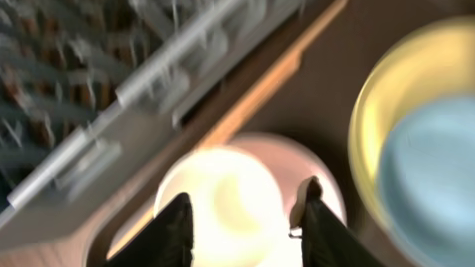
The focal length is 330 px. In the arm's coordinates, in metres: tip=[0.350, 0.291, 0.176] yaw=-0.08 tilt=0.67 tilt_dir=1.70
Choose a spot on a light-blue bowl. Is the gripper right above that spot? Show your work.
Light-blue bowl: pixel (471, 179)
Where the gripper would land: (279, 192)
Error right in the image ≈ 0.147 m
Error up in the image ≈ 0.012 m
Image right, in the arm's axes = (cos(yaw), sin(yaw)) = (cos(-0.08), sin(-0.08)) = (0.997, -0.080)
Image up, in the arm's axes = (-sin(yaw), cos(yaw)) = (0.080, 0.997)
Move = error right · image right + error up · image up = 0.147 · (0.997, -0.080) + 0.012 · (0.080, 0.997) = (0.148, 0.000) m
Target = tip + move = (0.350, 0.291) + (0.148, 0.000) = (0.498, 0.291) m
Length of the move = √(0.148² + 0.000²) = 0.148 m
Lined up (within 0.02 m)? 0.148 ≥ 0.02, so no
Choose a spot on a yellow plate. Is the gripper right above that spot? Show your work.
Yellow plate: pixel (469, 54)
Where the gripper would land: (279, 192)
Error right in the image ≈ 0.154 m
Error up in the image ≈ 0.110 m
Image right, in the arm's axes = (cos(yaw), sin(yaw)) = (cos(-0.08), sin(-0.08)) = (0.997, -0.080)
Image up, in the arm's axes = (-sin(yaw), cos(yaw)) = (0.080, 0.997)
Move = error right · image right + error up · image up = 0.154 · (0.997, -0.080) + 0.110 · (0.080, 0.997) = (0.162, 0.097) m
Target = tip + move = (0.350, 0.291) + (0.162, 0.097) = (0.512, 0.388) m
Length of the move = √(0.162² + 0.097²) = 0.189 m
Lined up (within 0.02 m)? 0.189 ≥ 0.02, so no
